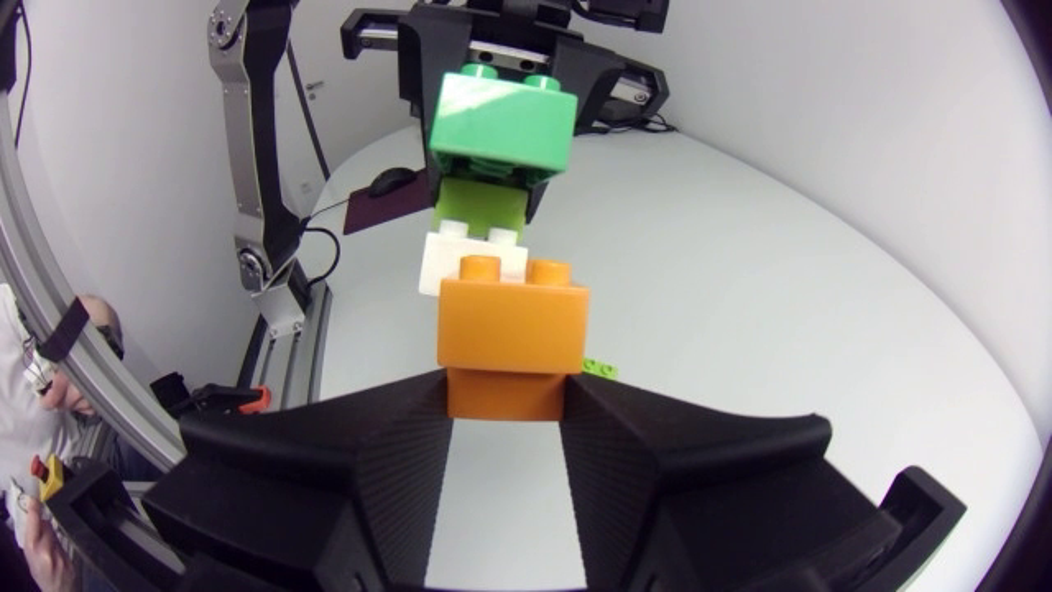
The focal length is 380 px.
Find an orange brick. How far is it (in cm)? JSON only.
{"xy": [513, 326], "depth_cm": 9.1}
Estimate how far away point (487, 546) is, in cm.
22.9
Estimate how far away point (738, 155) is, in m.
0.730
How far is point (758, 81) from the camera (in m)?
0.578
